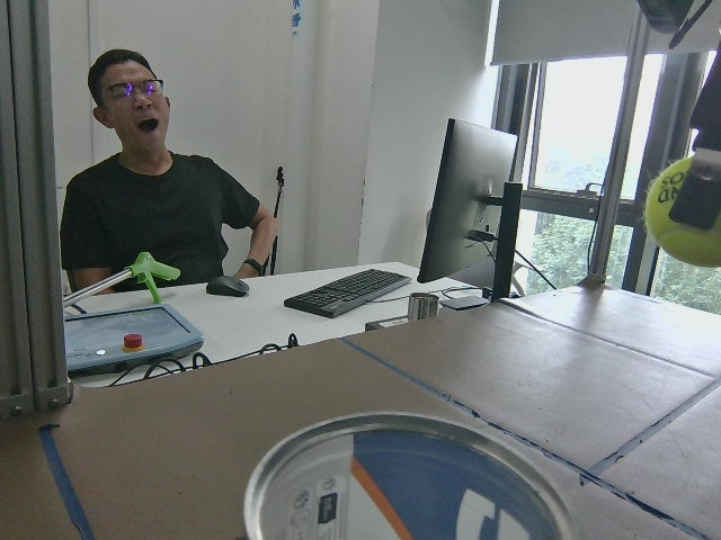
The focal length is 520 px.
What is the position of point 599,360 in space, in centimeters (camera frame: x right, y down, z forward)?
(36.5, 13.4, 80.0)

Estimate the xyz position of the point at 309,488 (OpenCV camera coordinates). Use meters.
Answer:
(-0.044, 0.185, 0.449)

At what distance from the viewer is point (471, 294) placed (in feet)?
4.76

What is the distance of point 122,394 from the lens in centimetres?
58.0

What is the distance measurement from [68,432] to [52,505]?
0.11m

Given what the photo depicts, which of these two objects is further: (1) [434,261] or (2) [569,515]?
(1) [434,261]

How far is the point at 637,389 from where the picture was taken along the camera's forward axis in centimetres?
70.4

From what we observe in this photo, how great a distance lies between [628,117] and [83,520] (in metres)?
1.25

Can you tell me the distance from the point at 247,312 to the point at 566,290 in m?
0.73

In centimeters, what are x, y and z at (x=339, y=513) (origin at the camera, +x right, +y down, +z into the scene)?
(-1.7, 19.4, 42.2)

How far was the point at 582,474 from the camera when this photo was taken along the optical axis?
50.1 cm

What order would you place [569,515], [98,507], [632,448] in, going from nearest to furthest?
[98,507] → [569,515] → [632,448]

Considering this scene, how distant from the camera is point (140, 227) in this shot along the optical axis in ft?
4.15

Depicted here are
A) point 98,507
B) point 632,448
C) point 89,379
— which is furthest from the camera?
point 89,379

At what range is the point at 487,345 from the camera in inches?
32.38

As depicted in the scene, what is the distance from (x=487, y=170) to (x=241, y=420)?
813 millimetres

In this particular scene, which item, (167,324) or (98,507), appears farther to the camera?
(167,324)

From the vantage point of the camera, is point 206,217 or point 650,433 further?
point 206,217

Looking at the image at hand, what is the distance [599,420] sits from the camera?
61.0 cm

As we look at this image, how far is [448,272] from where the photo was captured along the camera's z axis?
1112mm

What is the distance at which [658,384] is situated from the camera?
0.73m

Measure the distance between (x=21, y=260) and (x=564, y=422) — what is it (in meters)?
0.59

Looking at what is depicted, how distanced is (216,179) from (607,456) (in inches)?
46.82
